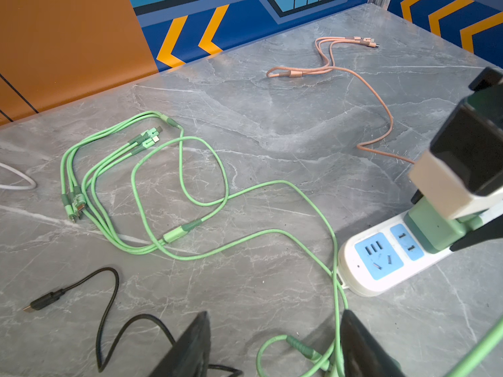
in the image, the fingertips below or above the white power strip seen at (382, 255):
below
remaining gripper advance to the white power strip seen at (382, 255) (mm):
100
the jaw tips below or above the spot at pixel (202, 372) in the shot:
above
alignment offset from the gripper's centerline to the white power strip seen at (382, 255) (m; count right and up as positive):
0.10, -0.05
